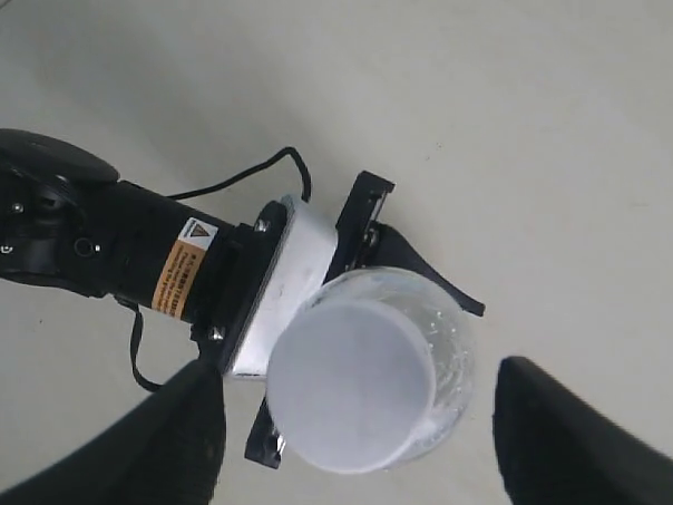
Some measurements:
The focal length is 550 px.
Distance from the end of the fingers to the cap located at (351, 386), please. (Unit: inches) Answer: The cap located at (351, 386) is 0.3in away.
